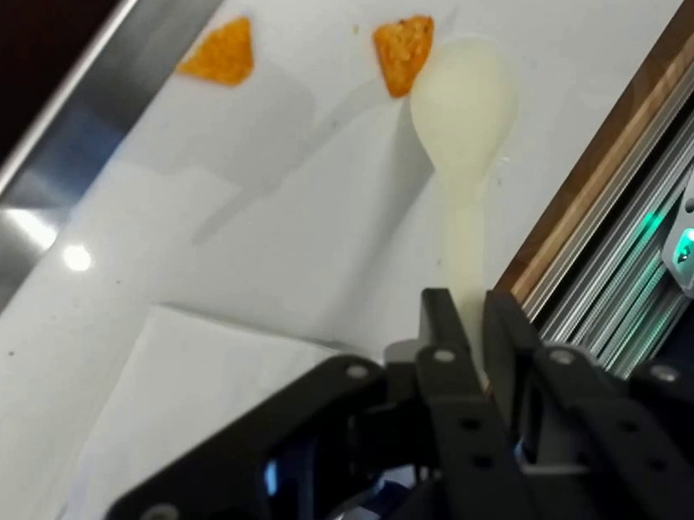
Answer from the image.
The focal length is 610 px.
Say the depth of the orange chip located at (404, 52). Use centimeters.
20 centimeters
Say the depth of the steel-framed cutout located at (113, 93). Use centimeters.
14 centimeters
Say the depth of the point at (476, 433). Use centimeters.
9 centimeters
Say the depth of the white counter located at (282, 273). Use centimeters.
20 centimeters
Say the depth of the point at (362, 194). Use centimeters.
21 centimeters
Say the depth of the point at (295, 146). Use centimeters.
18 centimeters
